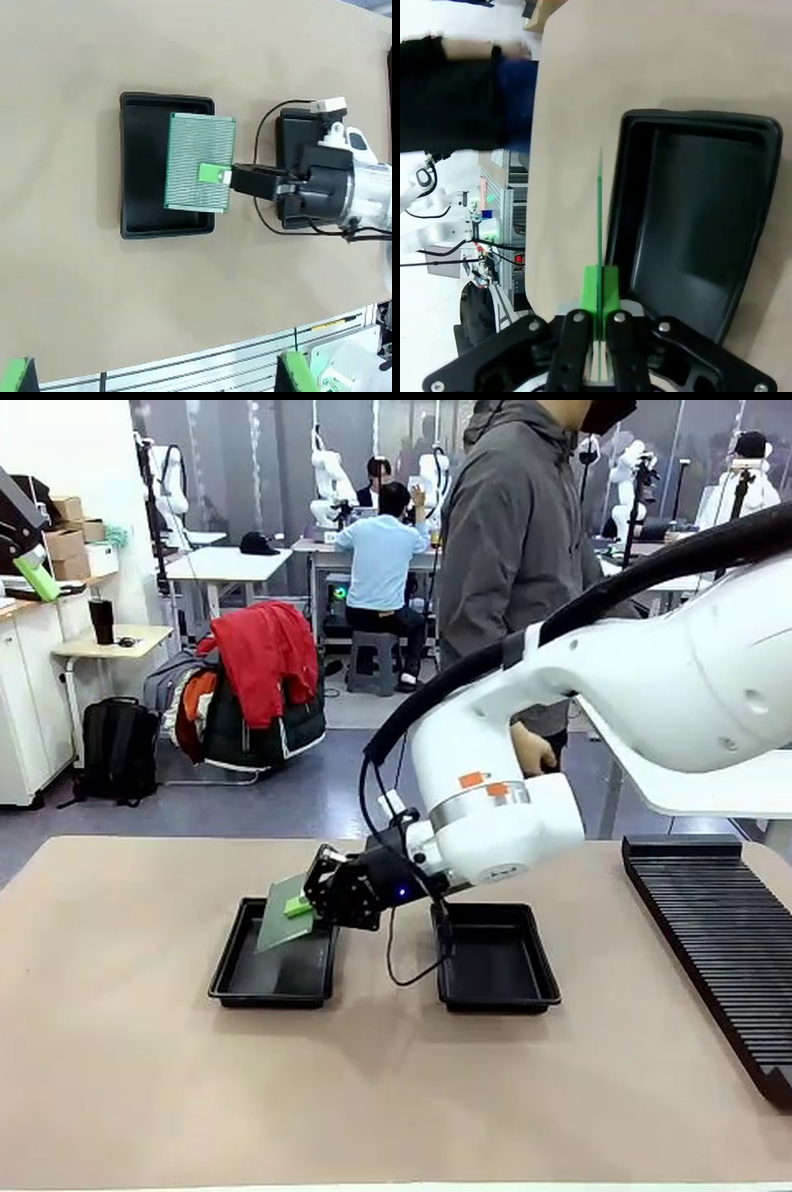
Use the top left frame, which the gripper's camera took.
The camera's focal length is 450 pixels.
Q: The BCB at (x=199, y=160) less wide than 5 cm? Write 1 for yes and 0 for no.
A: 0
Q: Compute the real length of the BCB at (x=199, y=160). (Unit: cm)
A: Approximately 12.1 cm
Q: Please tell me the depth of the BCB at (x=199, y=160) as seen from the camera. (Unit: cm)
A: Approximately 54.3 cm
